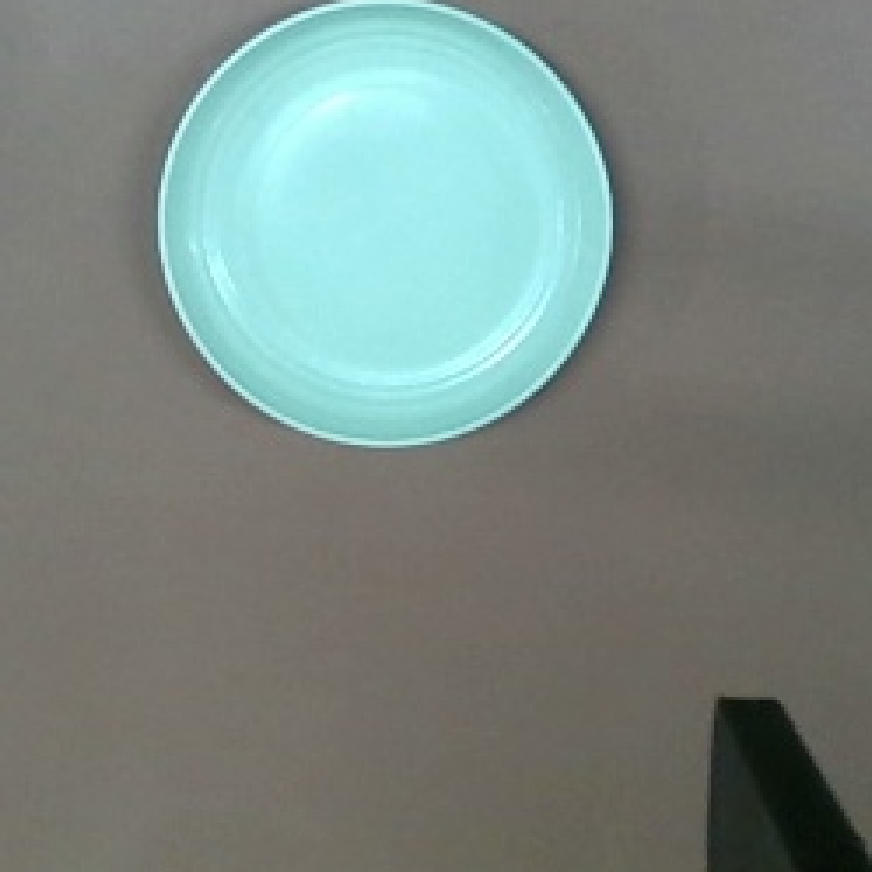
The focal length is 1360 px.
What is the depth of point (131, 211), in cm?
62.1
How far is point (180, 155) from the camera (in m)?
0.595
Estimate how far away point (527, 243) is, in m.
0.610
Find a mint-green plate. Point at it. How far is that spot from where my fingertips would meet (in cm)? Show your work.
Where the fingertips would meet: pixel (314, 776), depth: about 16.4 cm
Mint-green plate: pixel (383, 211), depth: about 61.1 cm
Forward = object depth - fingertip depth = 61.1 - 16.4 = 44.7 cm
Right of the fingertips: about 0.3 cm
Down from the fingertips: about -8.6 cm
Total distance = sqrt(forward^2 + right^2 + down^2) = sqrt(44.7^2 + 0.3^2 + (-8.6)^2) = 45.5 cm
